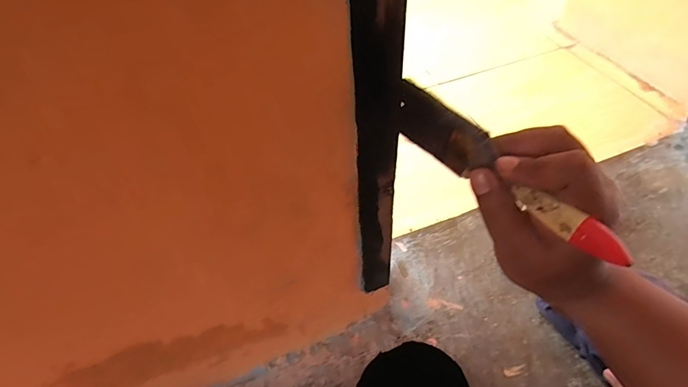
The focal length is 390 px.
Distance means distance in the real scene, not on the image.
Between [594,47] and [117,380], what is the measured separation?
1279 millimetres

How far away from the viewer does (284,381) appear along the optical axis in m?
0.570

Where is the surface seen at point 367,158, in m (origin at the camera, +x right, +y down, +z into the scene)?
(0.022, -0.032, 0.361)

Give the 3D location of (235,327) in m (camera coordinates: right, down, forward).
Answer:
(-0.133, 0.163, 0.475)

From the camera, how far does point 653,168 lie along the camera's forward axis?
0.768 meters

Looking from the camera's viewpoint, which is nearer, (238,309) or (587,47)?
(238,309)

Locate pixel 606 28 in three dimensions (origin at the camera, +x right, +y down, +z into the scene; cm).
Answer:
(68.4, -42.8, 101.5)

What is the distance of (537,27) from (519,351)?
1.000 metres

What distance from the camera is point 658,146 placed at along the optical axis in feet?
2.645

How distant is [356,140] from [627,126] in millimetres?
928

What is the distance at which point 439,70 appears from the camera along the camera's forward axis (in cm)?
140.0

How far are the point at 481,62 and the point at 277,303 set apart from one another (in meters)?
1.128

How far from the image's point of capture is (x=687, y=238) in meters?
0.664

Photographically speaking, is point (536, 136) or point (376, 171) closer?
point (536, 136)

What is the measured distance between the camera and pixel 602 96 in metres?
1.002

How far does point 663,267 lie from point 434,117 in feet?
2.084

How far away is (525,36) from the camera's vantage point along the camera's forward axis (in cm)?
119.0

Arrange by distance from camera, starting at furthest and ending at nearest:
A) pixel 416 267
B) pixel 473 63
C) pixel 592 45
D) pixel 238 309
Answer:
pixel 473 63 → pixel 592 45 → pixel 416 267 → pixel 238 309

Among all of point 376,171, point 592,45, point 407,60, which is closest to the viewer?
point 376,171

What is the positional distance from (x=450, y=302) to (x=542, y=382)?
160 millimetres

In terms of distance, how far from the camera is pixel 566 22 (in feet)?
3.633

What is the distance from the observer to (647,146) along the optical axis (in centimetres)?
79.5

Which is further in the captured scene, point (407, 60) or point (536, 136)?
point (407, 60)
